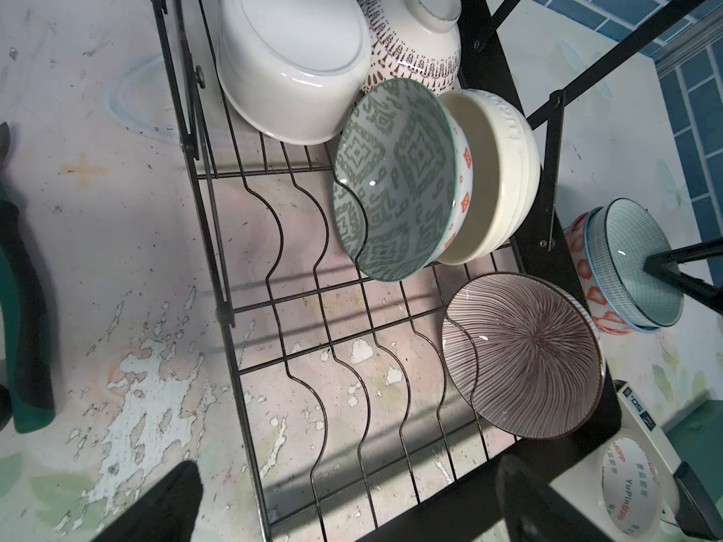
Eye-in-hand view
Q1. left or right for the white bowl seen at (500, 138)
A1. right

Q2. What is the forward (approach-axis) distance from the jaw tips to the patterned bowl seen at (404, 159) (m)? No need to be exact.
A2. 0.20 meters

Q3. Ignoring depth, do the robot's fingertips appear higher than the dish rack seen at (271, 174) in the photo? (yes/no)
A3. no

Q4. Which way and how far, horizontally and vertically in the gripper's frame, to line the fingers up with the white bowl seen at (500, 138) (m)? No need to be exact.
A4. 0.09 meters to the right and 0.08 meters up

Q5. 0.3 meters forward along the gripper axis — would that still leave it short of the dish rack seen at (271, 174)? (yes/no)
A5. no

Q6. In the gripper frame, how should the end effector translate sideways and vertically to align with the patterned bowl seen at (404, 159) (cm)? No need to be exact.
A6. 5 centimeters to the right and 7 centimeters up

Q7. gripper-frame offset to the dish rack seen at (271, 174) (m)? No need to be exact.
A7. 0.06 meters to the left, 0.06 meters up and 0.21 meters forward

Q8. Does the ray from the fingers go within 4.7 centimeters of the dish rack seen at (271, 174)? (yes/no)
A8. no

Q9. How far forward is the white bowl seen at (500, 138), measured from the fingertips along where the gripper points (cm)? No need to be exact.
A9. 14 centimeters

